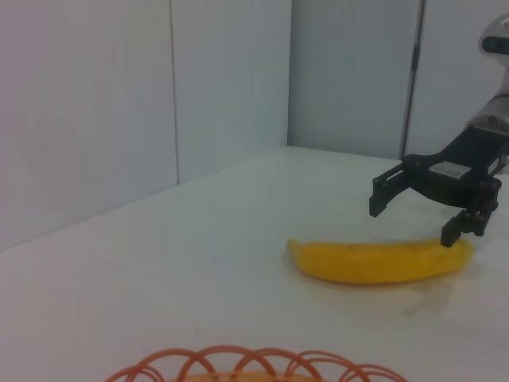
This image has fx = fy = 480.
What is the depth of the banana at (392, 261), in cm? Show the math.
Physical span ≈ 17.2 cm
Endpoints: (293, 261), (468, 261)
Span in the image = 468 − 293 = 175 px
Distance = focal length × physical span / span in the image = 480 × 17.2 / 175 = 47.2 cm
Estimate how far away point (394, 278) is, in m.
0.45
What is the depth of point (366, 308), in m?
0.41
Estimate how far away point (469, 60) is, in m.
0.83
